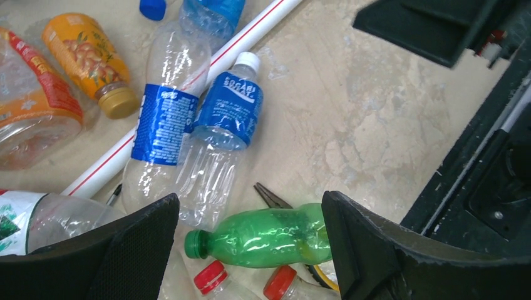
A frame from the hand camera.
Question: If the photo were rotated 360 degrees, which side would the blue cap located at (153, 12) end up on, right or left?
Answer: left

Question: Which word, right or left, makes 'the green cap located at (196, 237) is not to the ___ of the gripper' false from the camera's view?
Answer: left

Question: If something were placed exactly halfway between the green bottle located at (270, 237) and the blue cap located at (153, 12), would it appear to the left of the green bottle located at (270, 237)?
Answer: yes

